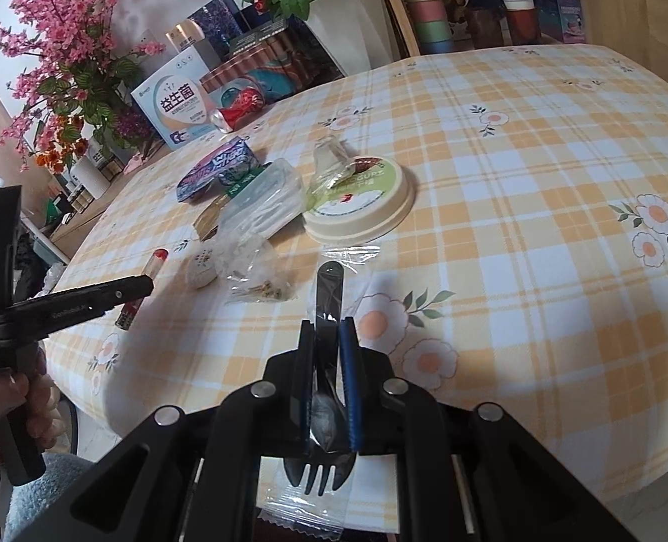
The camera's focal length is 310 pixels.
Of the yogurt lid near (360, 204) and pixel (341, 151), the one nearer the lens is the yogurt lid near (360, 204).
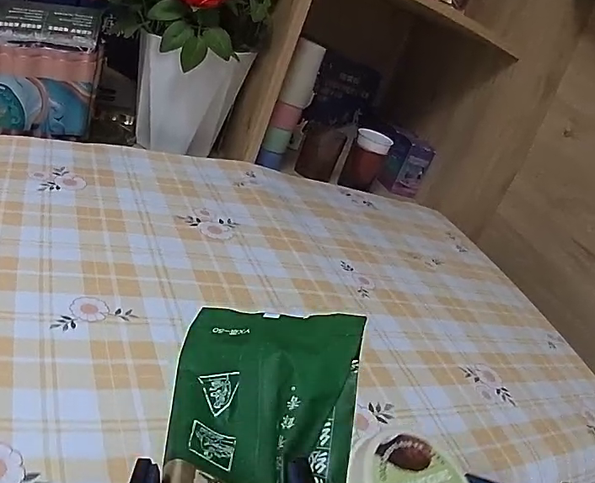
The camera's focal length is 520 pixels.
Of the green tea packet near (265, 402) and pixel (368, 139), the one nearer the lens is the green tea packet near (265, 402).
